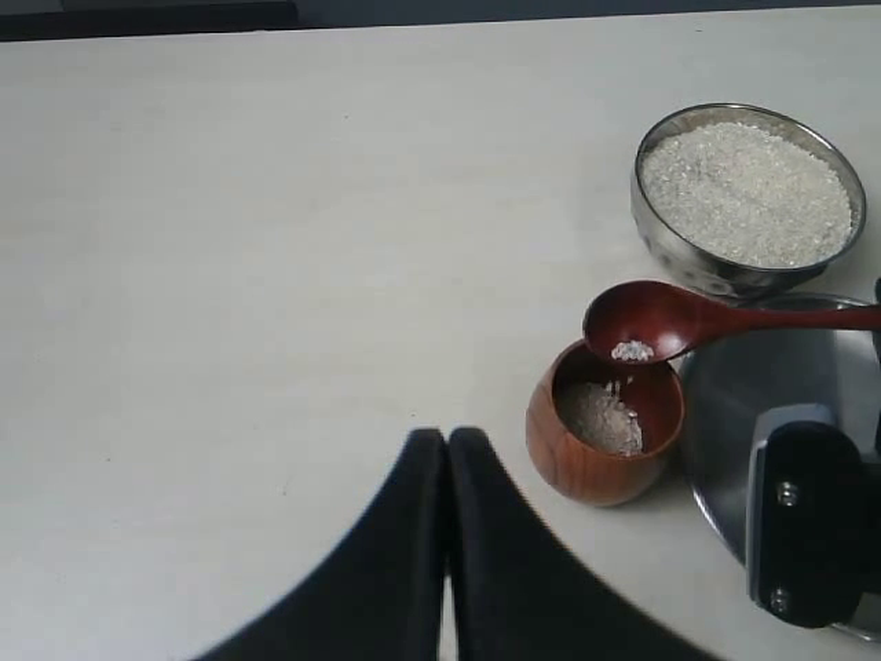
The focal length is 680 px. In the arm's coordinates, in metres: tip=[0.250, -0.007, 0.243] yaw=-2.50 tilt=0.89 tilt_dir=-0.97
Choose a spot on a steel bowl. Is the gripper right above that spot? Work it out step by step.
Steel bowl: at (717, 276)
Spot straight below the gripper: (409, 623)
Error right in the picture ≈ 0.175 m
Error up in the picture ≈ 0.183 m
Picture right, in the arm's axes = (cos(yaw), sin(yaw)) = (cos(-2.50), sin(-2.50)) = (-0.801, -0.598)
Picture up, in the arm's axes = (-sin(yaw), cos(yaw)) = (0.598, -0.801)
Move = error right · picture right + error up · picture up = 0.175 · (-0.801, -0.598) + 0.183 · (0.598, -0.801) = (-0.031, -0.251) m
Target = tip + move = (0.250, -0.007) + (-0.031, -0.251) = (0.219, -0.258) m
Length of the move = √((-0.031)² + (-0.251)²) = 0.253 m
Lined up (within 0.02 m)? 0.253 ≥ 0.02, so no
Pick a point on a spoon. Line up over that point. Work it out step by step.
Spoon: at (668, 320)
Spot straight below the gripper: (409, 623)
Error right in the picture ≈ 0.117 m
Error up in the picture ≈ 0.122 m
Picture right, in the arm's axes = (cos(yaw), sin(yaw)) = (cos(-2.50), sin(-2.50)) = (-0.801, -0.598)
Picture up, in the arm's axes = (-sin(yaw), cos(yaw)) = (0.598, -0.801)
Move = error right · picture right + error up · picture up = 0.117 · (-0.801, -0.598) + 0.122 · (0.598, -0.801) = (-0.021, -0.168) m
Target = tip + move = (0.250, -0.007) + (-0.021, -0.168) = (0.229, -0.175) m
Length of the move = √((-0.021)² + (-0.168)²) = 0.169 m
Lined up to begin with (within 0.02 m)? 0.169 ≥ 0.02, so no
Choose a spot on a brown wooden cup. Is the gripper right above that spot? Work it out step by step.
Brown wooden cup: at (585, 474)
Spot straight below the gripper: (409, 623)
Error right in the picture ≈ 0.082 m
Error up in the picture ≈ 0.060 m
Picture right, in the arm's axes = (cos(yaw), sin(yaw)) = (cos(-2.50), sin(-2.50)) = (-0.801, -0.598)
Picture up, in the arm's axes = (-sin(yaw), cos(yaw)) = (0.598, -0.801)
Move = error right · picture right + error up · picture up = 0.082 · (-0.801, -0.598) + 0.060 · (0.598, -0.801) = (-0.030, -0.097) m
Target = tip + move = (0.250, -0.007) + (-0.030, -0.097) = (0.220, -0.104) m
Length of the move = √((-0.030)² + (-0.097)²) = 0.102 m
Lined up (within 0.02 m)? 0.102 ≥ 0.02, so no
